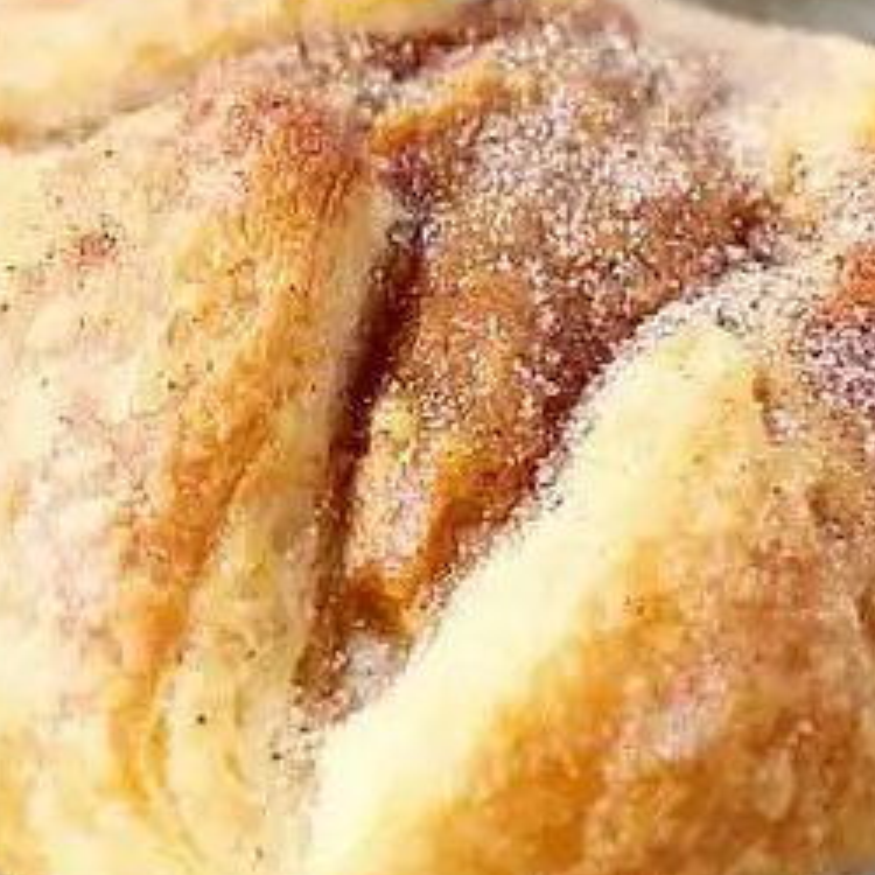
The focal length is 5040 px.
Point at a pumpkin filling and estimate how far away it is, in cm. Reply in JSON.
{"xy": [505, 288], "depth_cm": 30.9}
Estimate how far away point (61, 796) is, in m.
0.297
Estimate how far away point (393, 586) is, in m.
0.300
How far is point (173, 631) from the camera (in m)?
0.297
